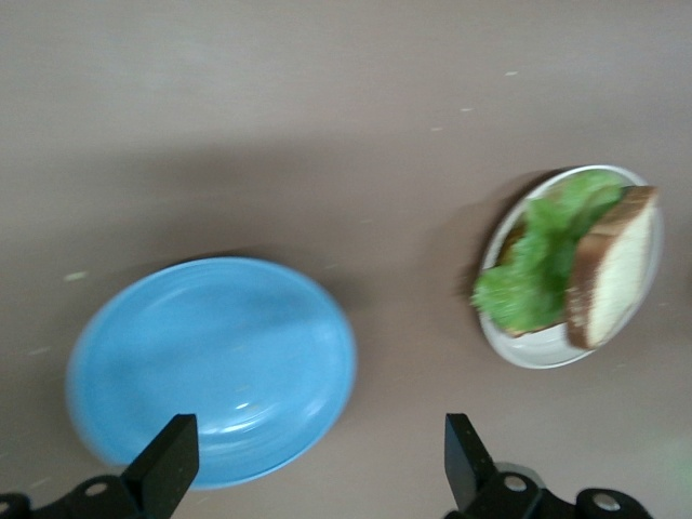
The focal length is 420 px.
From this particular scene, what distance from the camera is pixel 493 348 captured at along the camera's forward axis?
1.392 ft

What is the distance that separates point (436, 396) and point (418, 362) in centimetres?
4.9

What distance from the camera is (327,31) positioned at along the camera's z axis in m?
0.28

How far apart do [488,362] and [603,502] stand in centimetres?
34.9

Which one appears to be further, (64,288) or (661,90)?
(661,90)

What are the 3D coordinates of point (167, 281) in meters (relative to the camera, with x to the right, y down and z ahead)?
(-0.127, 0.012, 0.290)

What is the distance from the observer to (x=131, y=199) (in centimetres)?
27.8

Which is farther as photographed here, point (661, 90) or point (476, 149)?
point (661, 90)

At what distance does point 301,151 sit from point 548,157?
22.2 cm

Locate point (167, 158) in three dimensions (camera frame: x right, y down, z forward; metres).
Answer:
(-0.121, -0.070, 0.276)

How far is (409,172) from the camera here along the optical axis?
33.3 cm

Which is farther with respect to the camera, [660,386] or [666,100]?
[660,386]

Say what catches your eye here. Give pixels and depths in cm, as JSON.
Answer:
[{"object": "sandwich", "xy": [584, 270], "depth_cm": 32.6}, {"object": "blue plate", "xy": [211, 362], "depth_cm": 32.8}]

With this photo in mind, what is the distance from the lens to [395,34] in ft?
0.97

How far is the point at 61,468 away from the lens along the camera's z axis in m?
0.32

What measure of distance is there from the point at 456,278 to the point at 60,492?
0.37m

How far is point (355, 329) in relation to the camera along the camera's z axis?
1.199ft

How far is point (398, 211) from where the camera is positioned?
13.42 inches
